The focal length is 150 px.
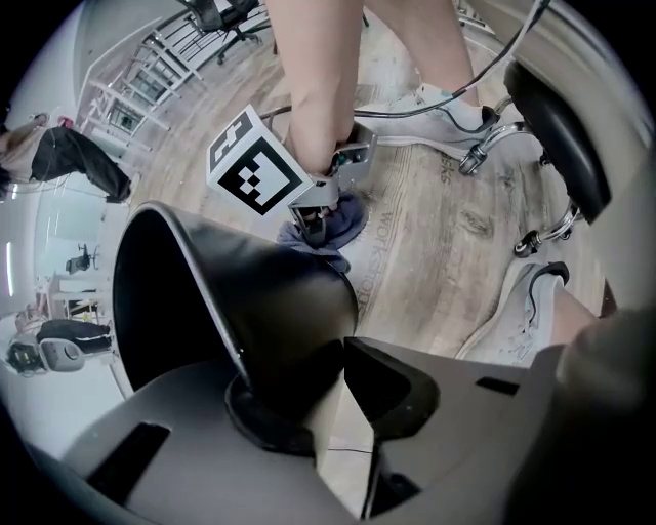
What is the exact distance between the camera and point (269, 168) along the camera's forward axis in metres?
0.108

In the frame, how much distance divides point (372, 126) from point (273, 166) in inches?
11.02

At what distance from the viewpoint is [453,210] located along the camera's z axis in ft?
0.785

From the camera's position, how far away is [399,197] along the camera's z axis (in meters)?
0.265

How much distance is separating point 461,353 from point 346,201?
1.148 feet

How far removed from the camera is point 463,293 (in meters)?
0.227

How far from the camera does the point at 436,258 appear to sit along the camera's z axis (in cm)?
24.4

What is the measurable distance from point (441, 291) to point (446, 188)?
200 millimetres

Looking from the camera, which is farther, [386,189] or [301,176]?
[386,189]

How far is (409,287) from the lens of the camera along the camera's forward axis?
0.251 meters

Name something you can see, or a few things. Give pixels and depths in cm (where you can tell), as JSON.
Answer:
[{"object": "bin wall", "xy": [256, 298]}, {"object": "cloth", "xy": [344, 221], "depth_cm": 26.2}]

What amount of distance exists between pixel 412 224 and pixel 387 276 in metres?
0.106

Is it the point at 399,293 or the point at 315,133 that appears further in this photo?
the point at 399,293

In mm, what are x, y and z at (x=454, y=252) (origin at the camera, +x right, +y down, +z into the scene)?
(228, -16, 236)

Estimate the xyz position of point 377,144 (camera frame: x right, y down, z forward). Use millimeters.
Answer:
(104, -251, 276)

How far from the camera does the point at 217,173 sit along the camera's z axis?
0.096 m

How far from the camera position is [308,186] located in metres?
0.130

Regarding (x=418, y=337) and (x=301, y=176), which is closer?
(x=301, y=176)
